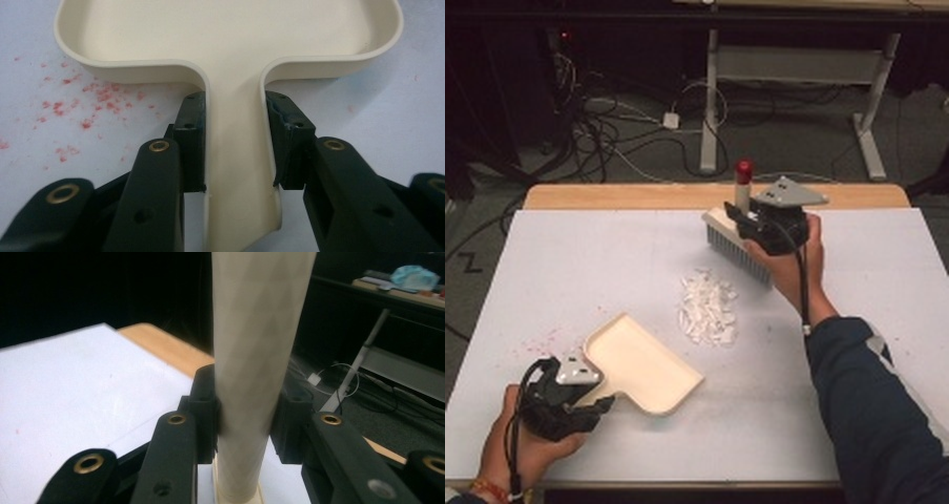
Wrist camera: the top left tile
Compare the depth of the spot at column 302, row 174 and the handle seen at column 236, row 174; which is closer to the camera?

The spot at column 302, row 174

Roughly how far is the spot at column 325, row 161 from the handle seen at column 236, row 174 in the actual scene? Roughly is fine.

Roughly 46mm

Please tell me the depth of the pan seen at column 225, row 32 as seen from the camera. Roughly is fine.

Roughly 133mm

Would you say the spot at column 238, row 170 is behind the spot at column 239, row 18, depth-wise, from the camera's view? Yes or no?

No

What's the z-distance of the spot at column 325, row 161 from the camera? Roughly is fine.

Roughly 64mm

